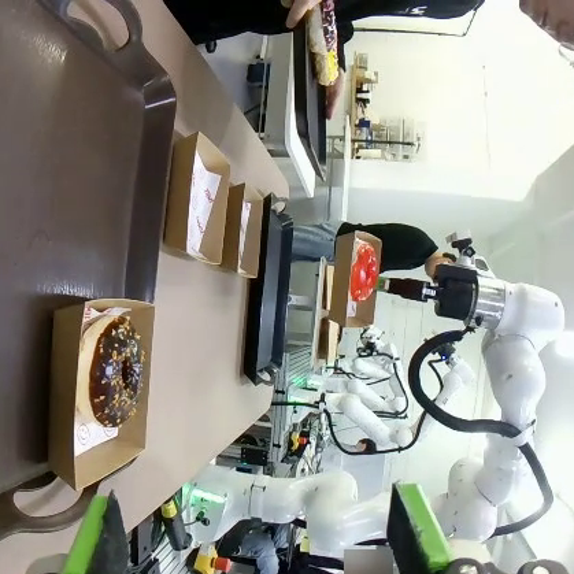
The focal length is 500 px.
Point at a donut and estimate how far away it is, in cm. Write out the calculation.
Location: (111, 350)
Opposite edges: (107, 426), (114, 317)
Apparent size = √((114 - 107)² + (426 - 317)²) = 109 px
Real size ≈ 9.0 cm
Distance from the camera = focal length × real size / apparent size = 500 × 9.0 / 109 = 41.3 cm
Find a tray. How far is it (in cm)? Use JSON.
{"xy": [34, 225], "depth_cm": 31.9}
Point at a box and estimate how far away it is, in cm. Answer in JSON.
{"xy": [84, 469], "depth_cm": 36.2}
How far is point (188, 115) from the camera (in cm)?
56.7
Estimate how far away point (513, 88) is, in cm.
399.4
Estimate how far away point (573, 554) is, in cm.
255.4
